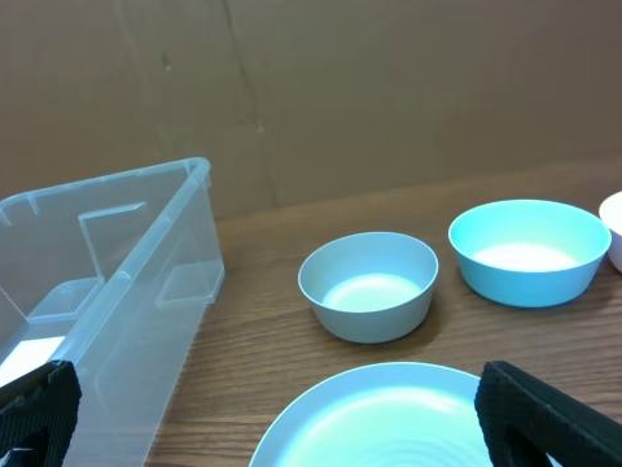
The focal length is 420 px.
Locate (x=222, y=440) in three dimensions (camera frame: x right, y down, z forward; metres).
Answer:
(-0.064, 0.148, 0.296)

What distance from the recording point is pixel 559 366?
304 mm

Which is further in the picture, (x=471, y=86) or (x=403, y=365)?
(x=471, y=86)

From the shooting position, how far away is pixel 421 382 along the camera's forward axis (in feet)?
1.00

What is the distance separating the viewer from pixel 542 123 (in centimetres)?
57.4

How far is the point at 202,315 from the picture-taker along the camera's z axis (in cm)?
42.3

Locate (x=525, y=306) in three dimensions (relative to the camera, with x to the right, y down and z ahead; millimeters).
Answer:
(174, 60, 360)

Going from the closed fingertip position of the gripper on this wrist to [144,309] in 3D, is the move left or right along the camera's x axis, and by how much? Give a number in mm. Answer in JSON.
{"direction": "left", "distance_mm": 110}

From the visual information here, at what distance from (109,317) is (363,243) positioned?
25.9cm

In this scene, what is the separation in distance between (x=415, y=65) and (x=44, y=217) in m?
0.50

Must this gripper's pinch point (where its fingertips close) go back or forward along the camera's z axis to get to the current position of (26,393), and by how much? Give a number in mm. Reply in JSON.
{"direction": "back", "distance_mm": 22}

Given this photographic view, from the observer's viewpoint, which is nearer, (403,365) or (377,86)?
(403,365)

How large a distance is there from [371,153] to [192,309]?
1.117 feet

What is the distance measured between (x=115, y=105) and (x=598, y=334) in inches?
23.68

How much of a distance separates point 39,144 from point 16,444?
2.185 ft

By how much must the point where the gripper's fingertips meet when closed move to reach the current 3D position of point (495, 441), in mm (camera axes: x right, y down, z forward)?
(48, 10, -2)

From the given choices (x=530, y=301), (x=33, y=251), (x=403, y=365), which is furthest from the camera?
(x=33, y=251)

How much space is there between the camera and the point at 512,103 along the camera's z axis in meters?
0.56

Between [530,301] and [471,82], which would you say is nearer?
[530,301]

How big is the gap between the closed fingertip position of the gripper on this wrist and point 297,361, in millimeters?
268

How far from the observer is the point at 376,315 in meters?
0.33

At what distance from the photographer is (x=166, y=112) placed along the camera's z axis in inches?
22.70

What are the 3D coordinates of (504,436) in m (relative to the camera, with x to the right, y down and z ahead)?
(0.039, 0.041, 0.088)

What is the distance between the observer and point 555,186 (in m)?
0.53

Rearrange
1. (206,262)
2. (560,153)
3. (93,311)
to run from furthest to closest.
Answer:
(560,153) → (206,262) → (93,311)

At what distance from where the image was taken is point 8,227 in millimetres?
466

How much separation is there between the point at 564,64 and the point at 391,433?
494 millimetres
